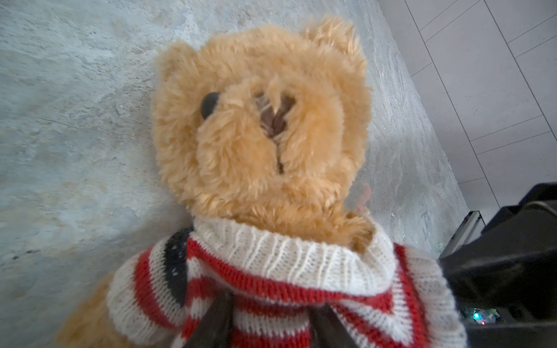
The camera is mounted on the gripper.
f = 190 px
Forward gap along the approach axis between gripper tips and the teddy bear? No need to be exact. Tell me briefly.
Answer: About 29 millimeters.
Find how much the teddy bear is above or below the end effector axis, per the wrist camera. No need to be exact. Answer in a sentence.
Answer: Shift 76 millimeters up to line up.
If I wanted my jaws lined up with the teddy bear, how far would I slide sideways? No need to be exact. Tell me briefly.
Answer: About 2 millimeters left, I think.
